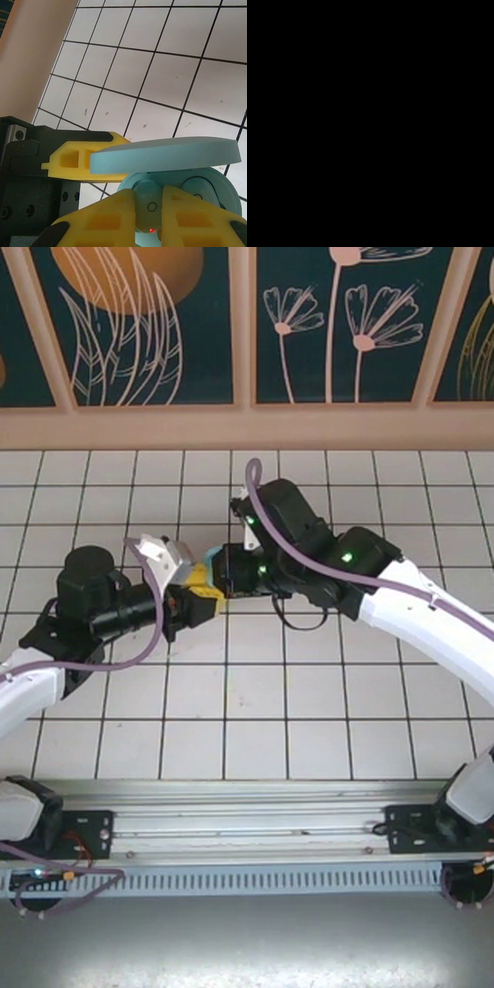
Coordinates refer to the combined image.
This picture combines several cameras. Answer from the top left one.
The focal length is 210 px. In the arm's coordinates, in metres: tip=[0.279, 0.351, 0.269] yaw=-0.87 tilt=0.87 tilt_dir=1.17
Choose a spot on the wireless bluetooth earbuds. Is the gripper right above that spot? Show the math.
Wireless bluetooth earbuds: pixel (152, 210)
Spot straight below the gripper: (148, 199)
Error right in the image ≈ 0.005 m
Error up in the image ≈ -0.003 m
Image right, in the arm's axes = (cos(yaw), sin(yaw)) = (cos(-0.87), sin(-0.87)) = (0.645, -0.764)
Image up, in the arm's axes = (-sin(yaw), cos(yaw)) = (0.764, 0.645)
Move = error right · image right + error up · image up = 0.005 · (0.645, -0.764) + (-0.003) · (0.764, 0.645) = (0.001, -0.006) m
New position = tip + move = (0.279, 0.351) + (0.001, -0.006) = (0.280, 0.345) m
Distance to move = √(0.001² + (-0.006)²) = 0.006 m
Lined up (within 0.02 m)? 0.006 < 0.02, so yes
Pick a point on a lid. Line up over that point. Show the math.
Lid: pixel (165, 153)
Spot straight below the gripper: (148, 199)
Error right in the image ≈ 0.021 m
Error up in the image ≈ 0.017 m
Image right, in the arm's axes = (cos(yaw), sin(yaw)) = (cos(-0.87), sin(-0.87)) = (0.645, -0.764)
Image up, in the arm's axes = (-sin(yaw), cos(yaw)) = (0.764, 0.645)
Move = error right · image right + error up · image up = 0.021 · (0.645, -0.764) + 0.017 · (0.764, 0.645) = (0.027, -0.005) m
New position = tip + move = (0.279, 0.351) + (0.027, -0.005) = (0.306, 0.346) m
Distance to move = √(0.027² + (-0.005)²) = 0.027 m
Lined up to begin with (within 0.02 m)? 0.027 ≥ 0.02, so no
